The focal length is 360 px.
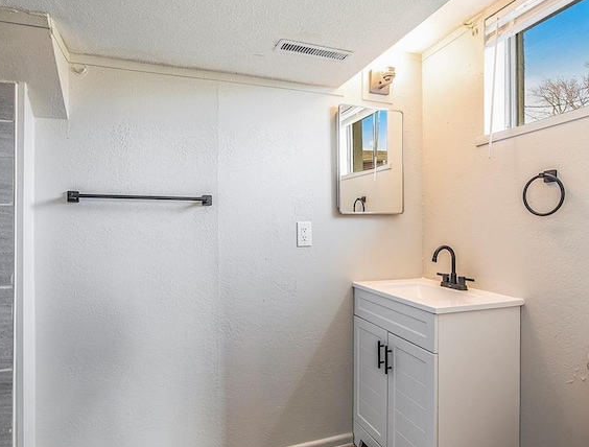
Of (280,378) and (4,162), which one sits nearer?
(4,162)

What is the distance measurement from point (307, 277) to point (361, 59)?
1.08 metres

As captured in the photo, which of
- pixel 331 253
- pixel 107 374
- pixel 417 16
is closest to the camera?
pixel 417 16

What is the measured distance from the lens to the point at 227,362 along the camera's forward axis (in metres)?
1.72

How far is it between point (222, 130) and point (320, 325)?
1.11 m

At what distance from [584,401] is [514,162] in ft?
3.09

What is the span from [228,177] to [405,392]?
1259 mm

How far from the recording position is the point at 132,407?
1.59m

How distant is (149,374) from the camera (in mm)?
1612

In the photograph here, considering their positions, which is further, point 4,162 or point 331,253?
point 331,253

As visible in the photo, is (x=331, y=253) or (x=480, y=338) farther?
(x=331, y=253)

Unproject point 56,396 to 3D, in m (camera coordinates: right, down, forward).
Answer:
(-1.01, 0.73, 1.49)

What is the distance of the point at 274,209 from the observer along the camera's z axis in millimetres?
1807

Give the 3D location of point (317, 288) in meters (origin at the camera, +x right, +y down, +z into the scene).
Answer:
(0.12, 0.35, 1.88)

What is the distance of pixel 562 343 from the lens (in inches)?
53.8

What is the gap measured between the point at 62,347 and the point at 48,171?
0.75 m

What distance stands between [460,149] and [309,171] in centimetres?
77

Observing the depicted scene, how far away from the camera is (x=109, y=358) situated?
5.12 feet

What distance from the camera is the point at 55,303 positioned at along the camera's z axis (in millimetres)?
1492

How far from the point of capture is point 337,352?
6.30 ft

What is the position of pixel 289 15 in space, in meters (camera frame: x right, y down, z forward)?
(-0.02, -0.74, 1.27)

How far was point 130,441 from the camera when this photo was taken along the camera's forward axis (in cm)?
158

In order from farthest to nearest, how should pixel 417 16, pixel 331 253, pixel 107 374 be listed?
1. pixel 331 253
2. pixel 107 374
3. pixel 417 16
